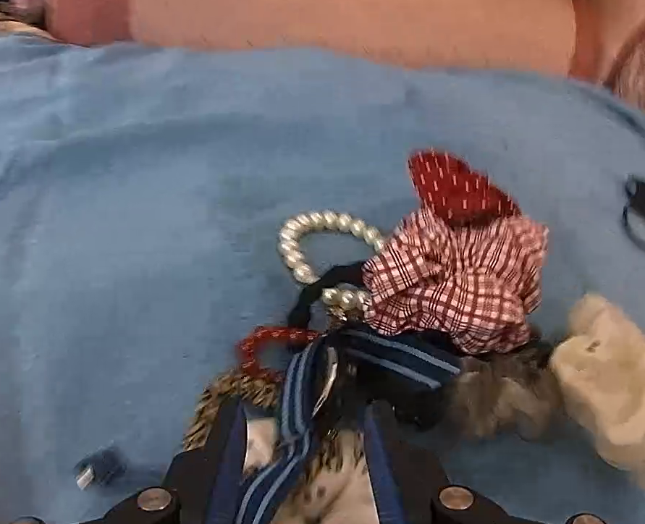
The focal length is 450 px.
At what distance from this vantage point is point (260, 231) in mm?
239

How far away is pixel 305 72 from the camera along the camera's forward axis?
398 millimetres

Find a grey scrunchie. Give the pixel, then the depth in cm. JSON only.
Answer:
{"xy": [503, 394], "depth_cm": 14.6}

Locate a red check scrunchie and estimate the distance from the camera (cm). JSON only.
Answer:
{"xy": [463, 279], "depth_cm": 16.3}

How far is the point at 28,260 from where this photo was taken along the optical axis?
0.192 meters

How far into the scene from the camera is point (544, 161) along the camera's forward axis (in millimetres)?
388

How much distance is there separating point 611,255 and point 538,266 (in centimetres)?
19.4

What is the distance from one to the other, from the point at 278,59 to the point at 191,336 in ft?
1.081

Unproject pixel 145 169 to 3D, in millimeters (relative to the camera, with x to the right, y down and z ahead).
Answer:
(-108, -58, 254)

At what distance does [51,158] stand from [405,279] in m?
0.228

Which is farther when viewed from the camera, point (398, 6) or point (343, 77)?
point (398, 6)

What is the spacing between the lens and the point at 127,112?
0.293 m

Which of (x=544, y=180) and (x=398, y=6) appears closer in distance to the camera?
(x=544, y=180)

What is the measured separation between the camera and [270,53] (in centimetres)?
42.4

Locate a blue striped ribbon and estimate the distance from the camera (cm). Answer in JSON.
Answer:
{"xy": [268, 488], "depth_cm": 12.9}

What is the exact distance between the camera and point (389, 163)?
31.5cm

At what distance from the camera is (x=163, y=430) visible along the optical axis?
0.157 meters

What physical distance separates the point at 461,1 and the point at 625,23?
0.370 meters

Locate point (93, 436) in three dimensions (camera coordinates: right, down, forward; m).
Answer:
(-0.089, 0.067, 0.147)

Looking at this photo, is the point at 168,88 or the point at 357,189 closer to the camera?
the point at 357,189

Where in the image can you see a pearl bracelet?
[322,250]
